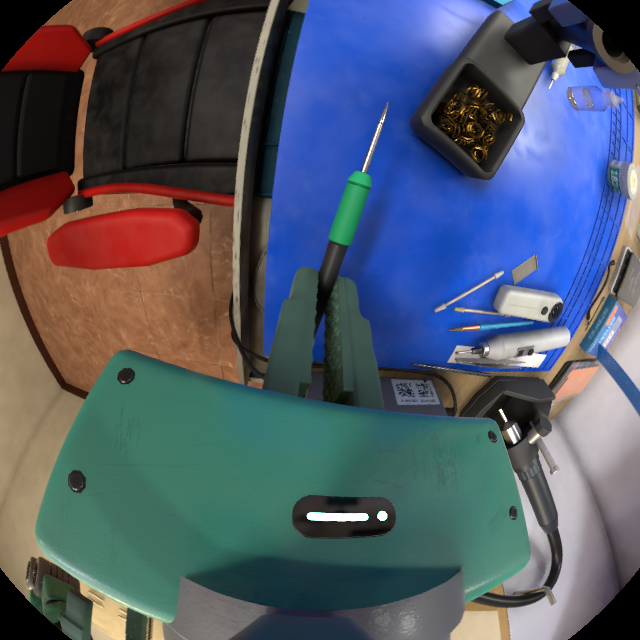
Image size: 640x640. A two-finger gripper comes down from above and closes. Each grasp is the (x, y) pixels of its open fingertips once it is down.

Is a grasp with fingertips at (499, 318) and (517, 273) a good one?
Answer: Yes

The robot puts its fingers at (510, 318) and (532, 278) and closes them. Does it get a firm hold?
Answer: Yes

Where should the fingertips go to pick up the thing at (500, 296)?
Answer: [[519, 322], [538, 277]]

